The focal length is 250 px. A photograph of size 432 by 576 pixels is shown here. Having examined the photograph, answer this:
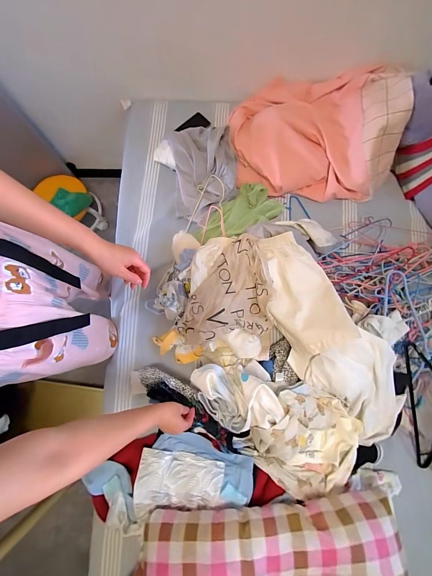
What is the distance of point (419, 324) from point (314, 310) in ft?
0.97

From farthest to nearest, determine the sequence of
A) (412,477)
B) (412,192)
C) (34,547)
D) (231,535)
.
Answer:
(34,547) → (412,192) → (412,477) → (231,535)

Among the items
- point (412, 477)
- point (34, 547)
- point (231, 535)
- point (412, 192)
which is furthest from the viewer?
point (34, 547)

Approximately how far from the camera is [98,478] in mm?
657

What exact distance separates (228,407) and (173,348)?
0.782 feet

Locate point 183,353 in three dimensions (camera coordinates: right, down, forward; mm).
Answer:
(-101, 202, 759)

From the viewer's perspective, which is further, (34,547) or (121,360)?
(34,547)

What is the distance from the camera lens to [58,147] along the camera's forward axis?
120.0cm

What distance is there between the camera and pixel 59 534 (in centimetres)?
102.0

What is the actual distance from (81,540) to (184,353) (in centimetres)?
107.3

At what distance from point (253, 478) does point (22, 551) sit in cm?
125.6

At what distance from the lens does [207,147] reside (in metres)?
0.82

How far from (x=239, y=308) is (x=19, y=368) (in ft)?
1.63

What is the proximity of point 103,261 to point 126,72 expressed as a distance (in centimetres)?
77.1

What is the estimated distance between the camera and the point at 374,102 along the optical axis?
77.9 cm

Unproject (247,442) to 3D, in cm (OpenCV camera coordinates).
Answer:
(8.3, 40.6, 65.2)

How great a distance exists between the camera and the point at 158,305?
774 millimetres

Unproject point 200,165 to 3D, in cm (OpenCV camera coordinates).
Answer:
(-5.1, -41.4, 83.7)

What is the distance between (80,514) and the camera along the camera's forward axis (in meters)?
1.02

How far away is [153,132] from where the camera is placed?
87.3cm

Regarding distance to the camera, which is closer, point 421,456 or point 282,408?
point 282,408

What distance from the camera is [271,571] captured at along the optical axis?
1.719 ft

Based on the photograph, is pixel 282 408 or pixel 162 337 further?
pixel 162 337
